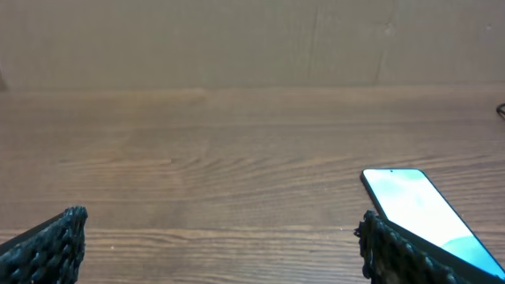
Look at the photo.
What depth would a depth sensor at the camera report for the phone? (in inches) Answer in JSON.
Answer:
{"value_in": 12.3}
Need the left-right offset of the phone wrt the fingertips. (in inches) Answer in JSON. Use signs: + is right.
Answer:
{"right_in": 7.9}
